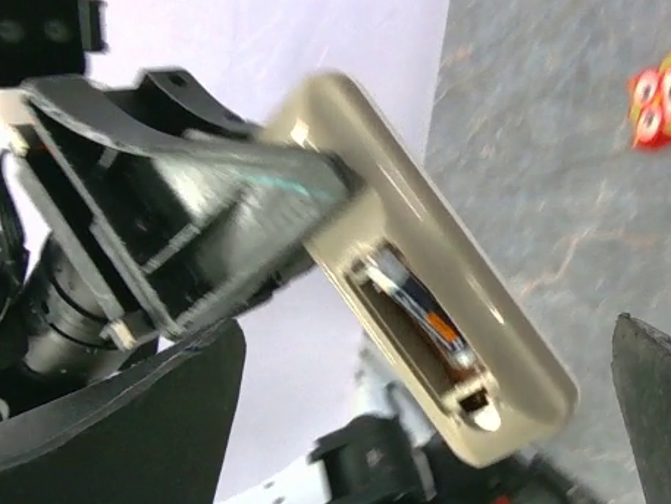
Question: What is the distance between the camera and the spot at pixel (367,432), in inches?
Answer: The camera is 19.1 inches from the spot at pixel (367,432).

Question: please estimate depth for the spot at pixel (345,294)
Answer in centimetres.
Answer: It's about 20.8 centimetres away.

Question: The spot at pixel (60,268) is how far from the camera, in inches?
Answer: Its depth is about 10.3 inches.

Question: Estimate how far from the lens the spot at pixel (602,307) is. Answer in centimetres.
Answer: Roughly 42.6 centimetres from the viewpoint.

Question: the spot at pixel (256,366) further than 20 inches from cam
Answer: Yes

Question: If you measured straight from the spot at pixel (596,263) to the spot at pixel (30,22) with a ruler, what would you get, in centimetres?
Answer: The distance is about 36.3 centimetres.

